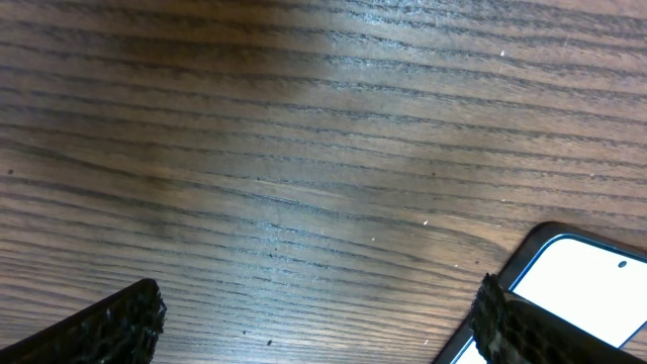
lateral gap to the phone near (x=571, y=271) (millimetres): right: 96
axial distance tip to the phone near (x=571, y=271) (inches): 1.0
